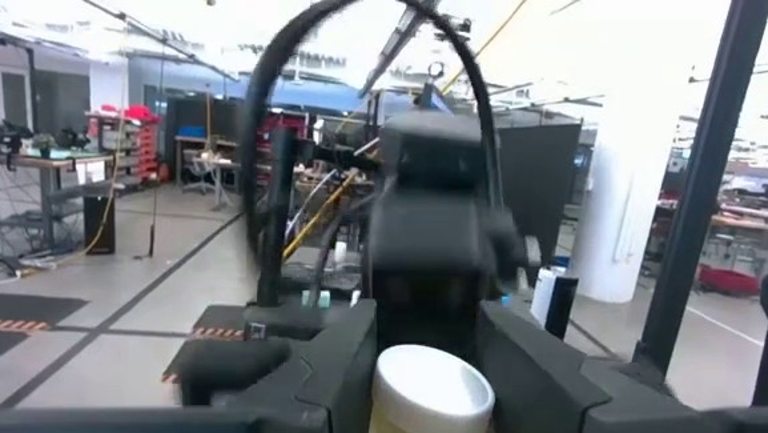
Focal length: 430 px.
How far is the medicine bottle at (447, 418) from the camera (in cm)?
8.8
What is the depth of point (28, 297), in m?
2.91
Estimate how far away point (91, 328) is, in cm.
264.4
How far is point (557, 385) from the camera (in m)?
0.07
